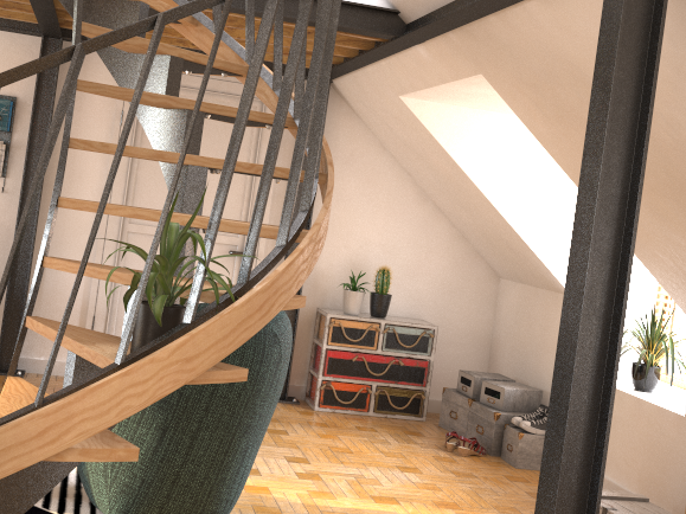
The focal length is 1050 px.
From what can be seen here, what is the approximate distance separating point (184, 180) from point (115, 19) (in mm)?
879

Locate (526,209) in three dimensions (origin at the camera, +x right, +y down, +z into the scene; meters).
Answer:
(1.18, -0.31, 6.82)

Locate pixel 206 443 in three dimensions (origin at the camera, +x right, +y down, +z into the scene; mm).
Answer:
(-561, 764, 4347)

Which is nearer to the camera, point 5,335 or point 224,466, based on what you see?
point 224,466

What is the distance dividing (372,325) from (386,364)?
0.31 meters

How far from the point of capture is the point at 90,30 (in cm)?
404

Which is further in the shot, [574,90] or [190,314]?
[574,90]

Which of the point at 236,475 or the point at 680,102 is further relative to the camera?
the point at 236,475

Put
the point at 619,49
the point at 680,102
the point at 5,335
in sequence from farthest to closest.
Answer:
the point at 5,335
the point at 680,102
the point at 619,49

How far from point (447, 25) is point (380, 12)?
0.68 m

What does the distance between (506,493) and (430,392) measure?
2.18 meters

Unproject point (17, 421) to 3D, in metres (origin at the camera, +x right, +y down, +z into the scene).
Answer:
(-0.91, 0.45, 2.92)

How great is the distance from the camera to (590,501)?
10.3 ft

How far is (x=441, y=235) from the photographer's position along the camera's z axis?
8019 mm

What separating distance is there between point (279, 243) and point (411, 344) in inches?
163

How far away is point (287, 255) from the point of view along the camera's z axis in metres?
7.65

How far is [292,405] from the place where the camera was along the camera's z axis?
757cm

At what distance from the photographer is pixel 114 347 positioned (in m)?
3.45

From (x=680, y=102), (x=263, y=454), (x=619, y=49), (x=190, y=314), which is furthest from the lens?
(x=263, y=454)

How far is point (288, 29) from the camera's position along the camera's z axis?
594 cm

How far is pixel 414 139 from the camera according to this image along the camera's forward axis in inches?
277

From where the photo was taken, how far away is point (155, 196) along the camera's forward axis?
7496 mm

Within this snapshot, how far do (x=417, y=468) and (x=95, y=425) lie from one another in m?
3.49
